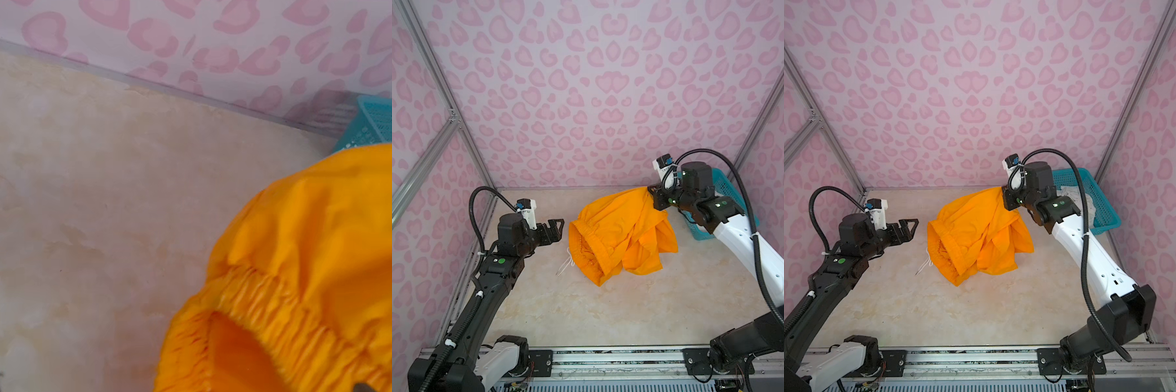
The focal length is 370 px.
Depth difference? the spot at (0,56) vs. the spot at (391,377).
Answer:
Just about 10.0in.
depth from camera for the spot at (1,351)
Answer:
Looks like 11.2in.
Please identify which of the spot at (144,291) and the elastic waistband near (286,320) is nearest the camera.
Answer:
The elastic waistband near (286,320) sits closer.
